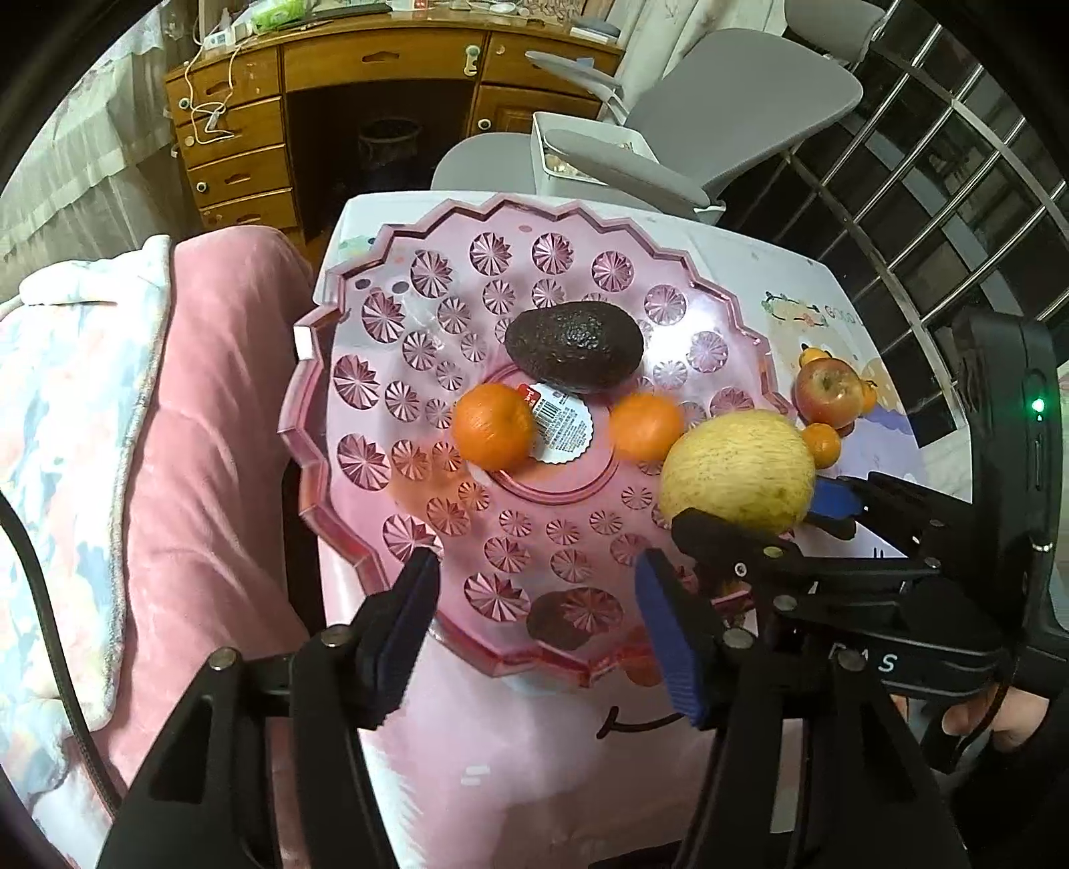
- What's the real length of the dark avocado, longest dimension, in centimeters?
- Somewhere around 8.0 cm.
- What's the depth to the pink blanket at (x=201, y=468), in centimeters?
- That's 31.2 cm.
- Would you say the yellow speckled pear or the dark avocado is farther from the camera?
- The dark avocado.
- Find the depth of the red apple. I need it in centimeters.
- Somewhere near 27.2 cm.
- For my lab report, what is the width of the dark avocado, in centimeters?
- About 5.5 cm.
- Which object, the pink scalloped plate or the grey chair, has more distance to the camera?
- Looks like the grey chair.
